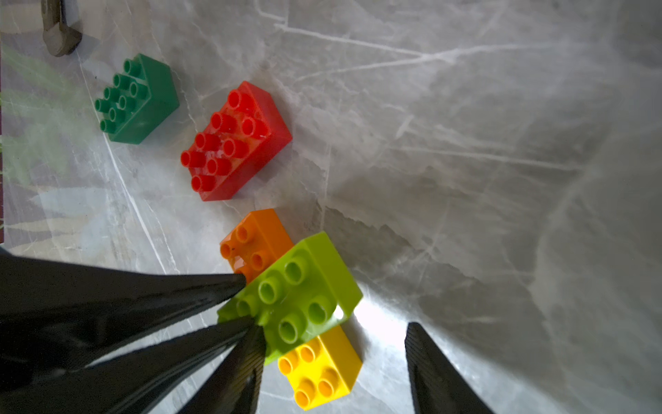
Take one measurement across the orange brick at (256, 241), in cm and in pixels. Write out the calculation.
Real span ≈ 3.6 cm
Edges: (230, 264), (280, 222)
Span in the image = √((280 - 230)² + (264 - 222)²) = 65 px
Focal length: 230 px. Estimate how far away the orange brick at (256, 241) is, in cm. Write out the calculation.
Distance from the camera = focal length · real span / span in the image = 230 · 3.6 / 65 = 12.7 cm
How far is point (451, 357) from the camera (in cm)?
10.6
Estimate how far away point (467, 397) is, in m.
0.062
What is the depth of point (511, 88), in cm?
8.9
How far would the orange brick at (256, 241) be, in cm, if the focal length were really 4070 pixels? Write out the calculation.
Distance from the camera = focal length · real span / span in the image = 4070 · 3.6 / 65 = 225.4 cm
